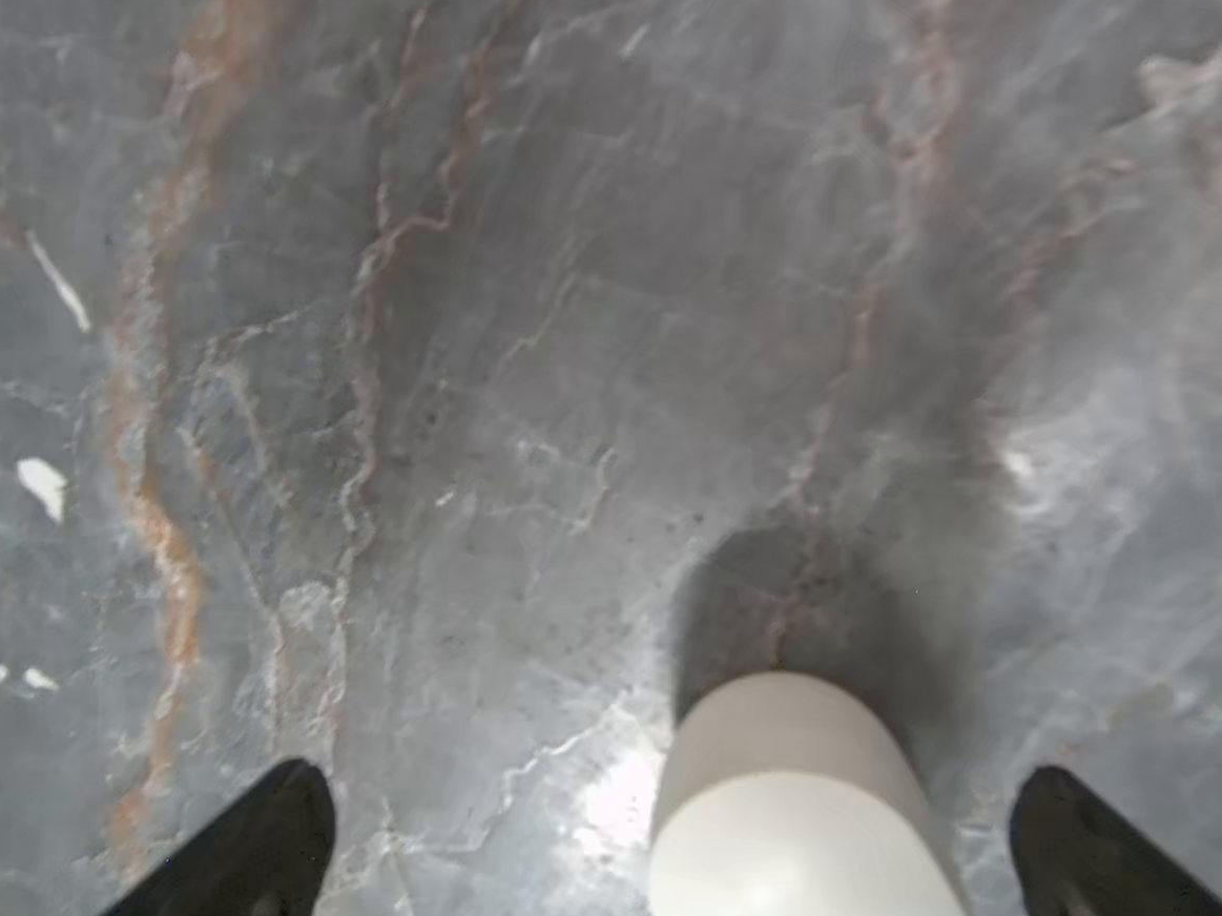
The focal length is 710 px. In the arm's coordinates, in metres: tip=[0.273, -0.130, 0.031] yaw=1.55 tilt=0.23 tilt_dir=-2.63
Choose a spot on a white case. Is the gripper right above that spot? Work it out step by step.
White case: pixel (811, 853)
Spot straight below the gripper: (674, 762)
Error right in the picture ≈ 0.019 m
Error up in the picture ≈ -0.007 m
Picture right, in the arm's axes = (cos(yaw), sin(yaw)) = (cos(1.55), sin(1.55)) = (0.021, 1.000)
Picture up, in the arm's axes = (-sin(yaw), cos(yaw)) = (-1.000, 0.021)
Move = error right × picture right + error up × picture up = 0.019 × (0.021, 1.000) + (-0.007) × (-1.000, 0.021) = (0.007, 0.019) m
Target = tip + move = (0.273, -0.130) + (0.007, 0.019) = (0.280, -0.111) m
Length of the move = √(0.007² + 0.019²) = 0.02025 m
Lined up (within 0.02 m)? 0.02025 ≥ 0.02, so no
